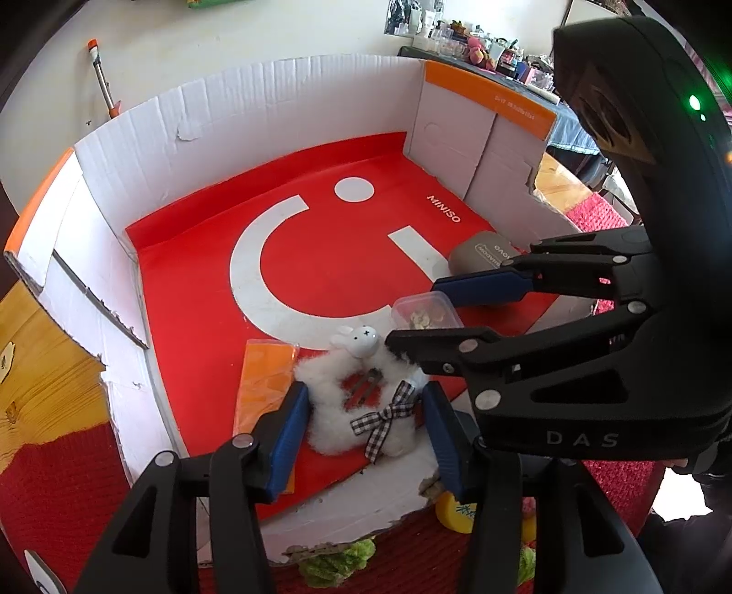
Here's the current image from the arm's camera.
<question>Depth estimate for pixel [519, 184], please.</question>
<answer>6.7 inches</answer>
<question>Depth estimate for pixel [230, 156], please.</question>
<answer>6.2 inches</answer>
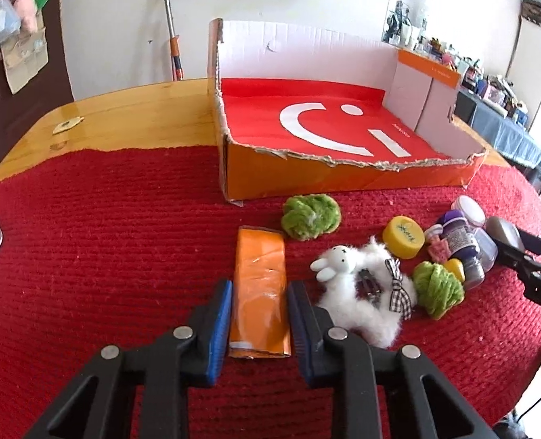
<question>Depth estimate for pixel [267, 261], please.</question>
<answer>5.0 inches</answer>
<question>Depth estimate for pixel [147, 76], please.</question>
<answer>40.1 inches</answer>
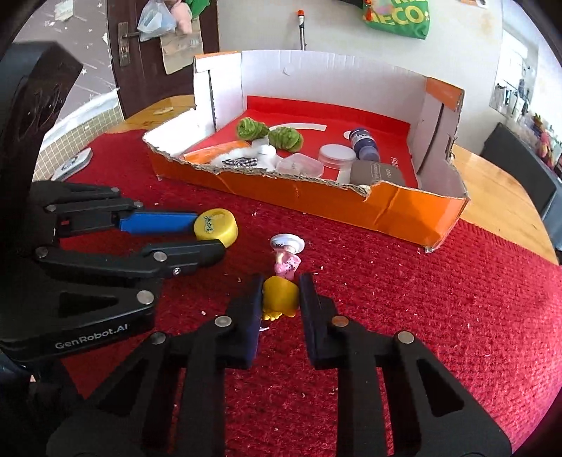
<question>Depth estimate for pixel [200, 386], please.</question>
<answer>1.8 inches</answer>
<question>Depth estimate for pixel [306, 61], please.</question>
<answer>9.5 inches</answer>
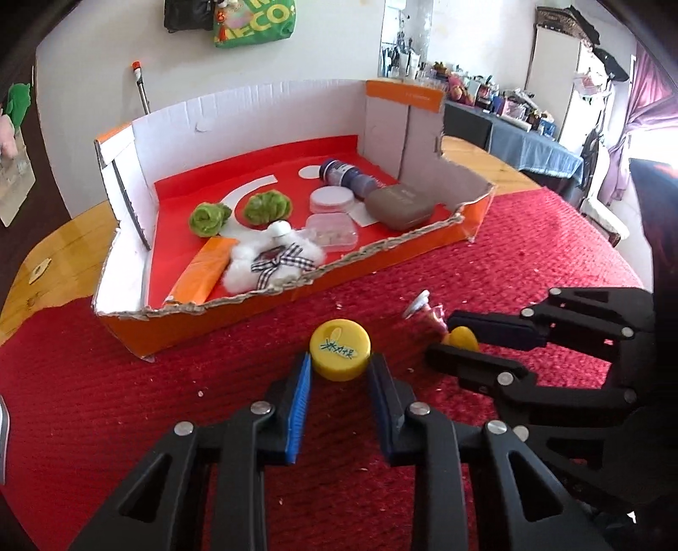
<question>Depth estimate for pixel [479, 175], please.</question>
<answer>6.9 inches</answer>
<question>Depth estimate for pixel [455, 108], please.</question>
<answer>29.2 inches</answer>
